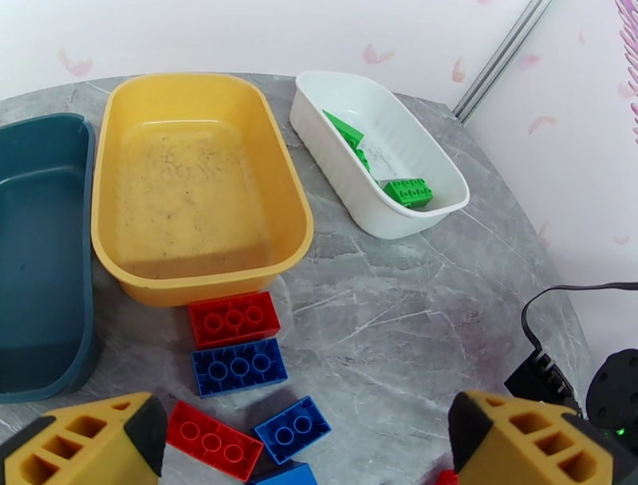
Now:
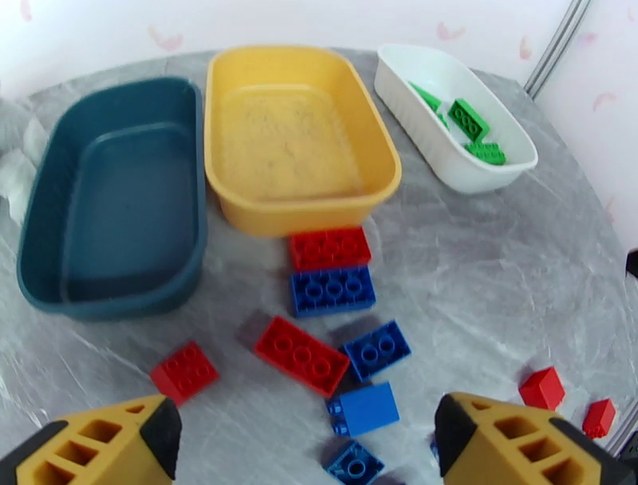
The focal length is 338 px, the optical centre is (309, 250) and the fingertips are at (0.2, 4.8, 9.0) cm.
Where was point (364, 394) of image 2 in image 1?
[282, 477]
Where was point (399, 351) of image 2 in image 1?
[316, 429]
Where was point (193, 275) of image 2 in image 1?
[89, 358]
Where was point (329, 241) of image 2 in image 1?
[233, 311]
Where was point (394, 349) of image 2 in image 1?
[311, 428]
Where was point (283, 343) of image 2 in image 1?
[189, 430]
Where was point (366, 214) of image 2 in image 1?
[273, 277]
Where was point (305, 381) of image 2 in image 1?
[218, 468]
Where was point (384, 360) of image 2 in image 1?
[301, 441]
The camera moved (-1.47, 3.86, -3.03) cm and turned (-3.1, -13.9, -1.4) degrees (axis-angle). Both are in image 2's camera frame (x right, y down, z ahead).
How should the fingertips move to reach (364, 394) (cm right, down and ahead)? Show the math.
Match in image 1: (282, 477)
Lens distortion: too large to triangulate
Depth by eye ≈ 21.4 cm
Right of the camera ≈ 3.8 cm
Down from the camera ≈ 10.0 cm
From the fingertips = (right, down, depth) - fingertips = (3.8, 10.0, 21.4) - (0.2, 4.8, 9.0) = (3.6, 5.2, 12.4) cm
Between the fingers? no
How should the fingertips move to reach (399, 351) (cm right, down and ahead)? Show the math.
Match in image 1: (316, 429)
Lens distortion: too large to triangulate
Depth by eye ≈ 24.9 cm
Right of the camera ≈ 7.0 cm
Down from the camera ≈ 7.9 cm
From the fingertips = (right, down, depth) - fingertips = (7.0, 7.9, 24.9) - (0.2, 4.8, 9.0) = (6.8, 3.1, 15.9) cm
Between the fingers? no
